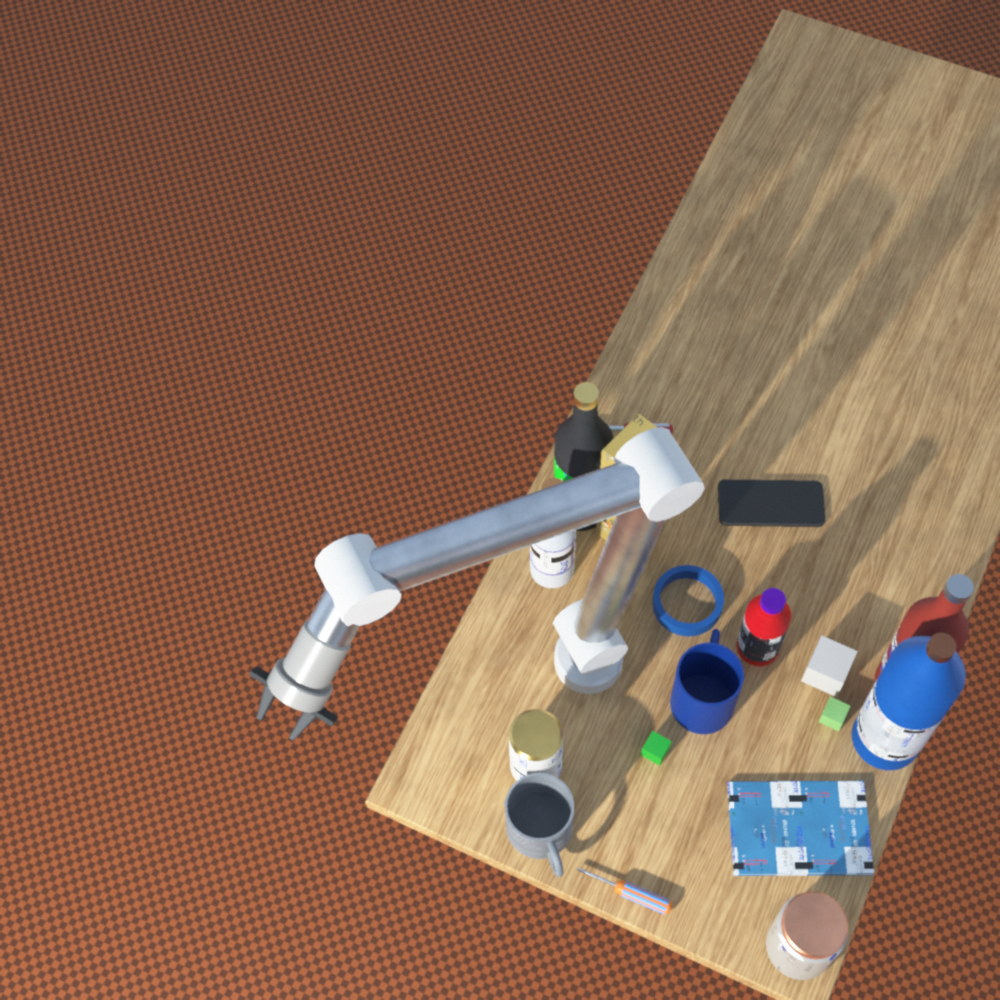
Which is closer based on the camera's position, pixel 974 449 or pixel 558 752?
pixel 558 752

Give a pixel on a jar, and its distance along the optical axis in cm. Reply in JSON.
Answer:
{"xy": [807, 935], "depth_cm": 172.6}

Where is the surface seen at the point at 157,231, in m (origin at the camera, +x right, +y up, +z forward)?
(-0.785, 0.615, 3.507)

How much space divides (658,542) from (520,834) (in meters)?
0.476

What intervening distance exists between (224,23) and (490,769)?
2490 millimetres

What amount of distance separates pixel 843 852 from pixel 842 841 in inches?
0.54

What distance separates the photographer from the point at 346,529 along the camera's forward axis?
3141mm

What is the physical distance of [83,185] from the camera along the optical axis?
3.575 metres

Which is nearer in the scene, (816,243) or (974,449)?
(974,449)

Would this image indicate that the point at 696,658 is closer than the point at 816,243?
Yes

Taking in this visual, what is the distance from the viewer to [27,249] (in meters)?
3.492

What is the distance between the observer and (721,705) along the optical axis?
6.163 ft

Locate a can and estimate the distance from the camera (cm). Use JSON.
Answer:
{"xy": [535, 744], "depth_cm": 184.1}

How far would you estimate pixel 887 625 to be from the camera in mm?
2033

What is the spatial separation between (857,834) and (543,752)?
0.410 m

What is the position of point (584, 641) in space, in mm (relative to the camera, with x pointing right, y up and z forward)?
(105, -176, 1902)

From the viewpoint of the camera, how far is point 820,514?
82.79 inches

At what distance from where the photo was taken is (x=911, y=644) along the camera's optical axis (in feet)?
5.722

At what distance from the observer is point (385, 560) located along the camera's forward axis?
5.302 feet
